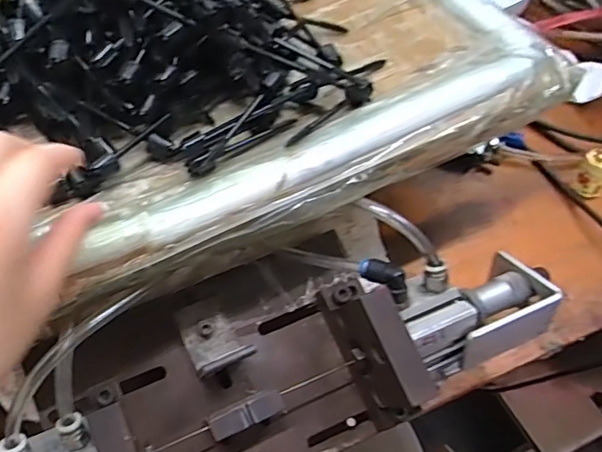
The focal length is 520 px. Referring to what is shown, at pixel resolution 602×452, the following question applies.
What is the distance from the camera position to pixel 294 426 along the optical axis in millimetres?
355

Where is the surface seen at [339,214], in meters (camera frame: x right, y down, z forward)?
(0.028, -0.008, 0.428)

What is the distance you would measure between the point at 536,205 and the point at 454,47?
0.19 m

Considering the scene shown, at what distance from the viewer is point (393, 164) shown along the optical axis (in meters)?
0.36

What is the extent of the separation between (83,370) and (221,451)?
4.47 inches

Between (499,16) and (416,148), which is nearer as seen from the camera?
(416,148)

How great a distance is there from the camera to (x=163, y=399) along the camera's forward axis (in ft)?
1.11

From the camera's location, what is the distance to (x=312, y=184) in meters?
0.33

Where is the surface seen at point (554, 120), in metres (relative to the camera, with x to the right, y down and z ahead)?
(0.273, -0.114, 0.644)

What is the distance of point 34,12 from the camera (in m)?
0.31

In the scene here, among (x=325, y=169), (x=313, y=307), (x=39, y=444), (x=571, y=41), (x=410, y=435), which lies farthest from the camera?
(x=571, y=41)

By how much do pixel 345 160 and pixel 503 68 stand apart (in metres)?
0.14

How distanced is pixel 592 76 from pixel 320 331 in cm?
45.6

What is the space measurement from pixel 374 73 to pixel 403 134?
0.07 m

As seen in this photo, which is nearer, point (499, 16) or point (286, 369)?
point (286, 369)

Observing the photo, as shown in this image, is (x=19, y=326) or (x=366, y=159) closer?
(x=19, y=326)

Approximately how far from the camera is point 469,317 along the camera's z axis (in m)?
0.35

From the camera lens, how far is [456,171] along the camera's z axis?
1.803 ft

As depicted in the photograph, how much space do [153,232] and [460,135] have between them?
0.22 m

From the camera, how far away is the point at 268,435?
349mm

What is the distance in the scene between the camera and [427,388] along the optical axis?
32.0 cm

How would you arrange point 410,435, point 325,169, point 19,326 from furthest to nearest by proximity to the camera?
point 410,435, point 325,169, point 19,326

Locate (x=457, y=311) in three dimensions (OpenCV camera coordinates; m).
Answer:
(0.097, 0.056, 0.349)
